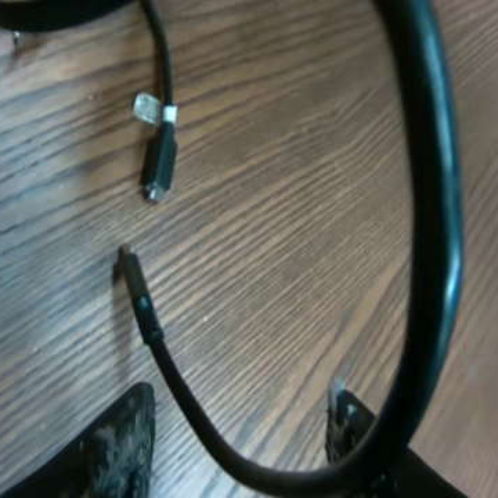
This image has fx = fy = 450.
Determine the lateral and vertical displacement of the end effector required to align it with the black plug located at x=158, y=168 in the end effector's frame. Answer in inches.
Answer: In the gripper's own frame, pointing the fingers straight at the black plug located at x=158, y=168 calls for a shift of 1.4 inches left and 0.9 inches up.
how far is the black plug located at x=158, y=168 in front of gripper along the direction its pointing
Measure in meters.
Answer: Looks like 0.106 meters.
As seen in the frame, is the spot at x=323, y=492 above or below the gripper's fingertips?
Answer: The spot at x=323, y=492 appears below the gripper's fingertips in the frame.
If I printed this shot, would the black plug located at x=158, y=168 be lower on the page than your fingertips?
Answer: No.
